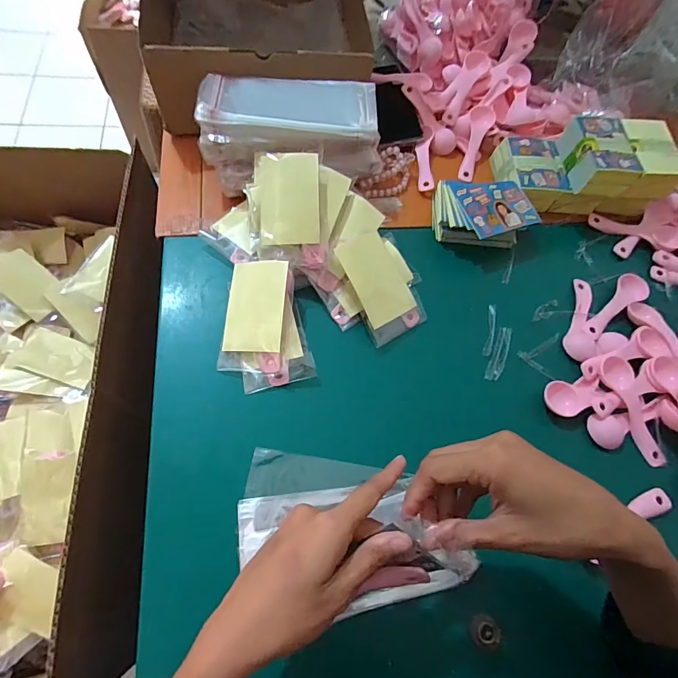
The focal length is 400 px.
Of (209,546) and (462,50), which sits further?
(462,50)

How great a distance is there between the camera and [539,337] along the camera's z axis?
0.443 meters

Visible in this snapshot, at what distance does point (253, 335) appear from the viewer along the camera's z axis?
0.392m

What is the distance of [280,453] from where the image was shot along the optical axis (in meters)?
0.365

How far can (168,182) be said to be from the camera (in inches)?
19.29

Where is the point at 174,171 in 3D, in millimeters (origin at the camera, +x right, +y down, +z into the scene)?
(-203, -207, 496)

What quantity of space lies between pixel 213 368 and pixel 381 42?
1.949 feet

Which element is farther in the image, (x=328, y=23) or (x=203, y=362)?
(x=328, y=23)

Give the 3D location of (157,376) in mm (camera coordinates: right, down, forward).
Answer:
(-171, 36, 380)

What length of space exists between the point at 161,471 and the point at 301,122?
37.6 cm

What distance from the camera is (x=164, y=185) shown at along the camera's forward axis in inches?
19.16

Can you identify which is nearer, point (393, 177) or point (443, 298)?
point (443, 298)

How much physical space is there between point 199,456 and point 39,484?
25.8cm

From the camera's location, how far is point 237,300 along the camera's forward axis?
1.323 ft

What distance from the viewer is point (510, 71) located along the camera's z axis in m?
0.575

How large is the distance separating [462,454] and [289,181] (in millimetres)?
307

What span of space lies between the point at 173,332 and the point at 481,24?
23.17 inches

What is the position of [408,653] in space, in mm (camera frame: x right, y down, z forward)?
(54, 243, 310)

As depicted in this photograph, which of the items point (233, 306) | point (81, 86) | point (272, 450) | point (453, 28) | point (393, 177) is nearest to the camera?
point (272, 450)

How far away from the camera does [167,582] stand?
0.995 feet

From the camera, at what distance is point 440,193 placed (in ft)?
1.589

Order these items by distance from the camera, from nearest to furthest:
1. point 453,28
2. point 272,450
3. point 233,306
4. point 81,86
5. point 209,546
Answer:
point 209,546, point 272,450, point 233,306, point 453,28, point 81,86

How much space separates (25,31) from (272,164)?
2124mm
